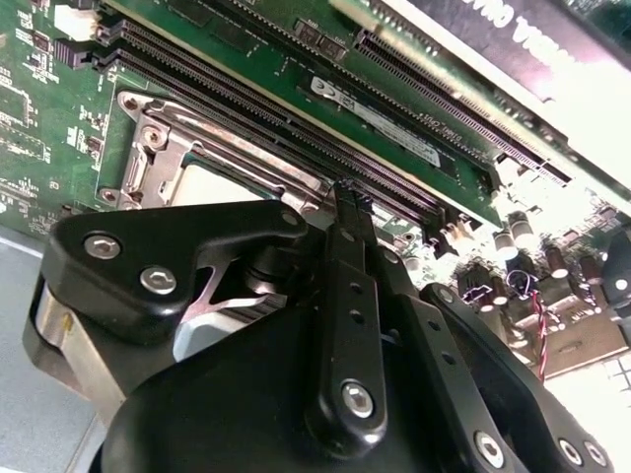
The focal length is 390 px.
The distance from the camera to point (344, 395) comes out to 2.4 in.
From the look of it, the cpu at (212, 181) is 6.2 in from the camera.
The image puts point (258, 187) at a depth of 6.3 in.
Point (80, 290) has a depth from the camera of 2.7 in.
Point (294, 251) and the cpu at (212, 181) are 2.6 in apart.
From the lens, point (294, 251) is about 4.3 in away.
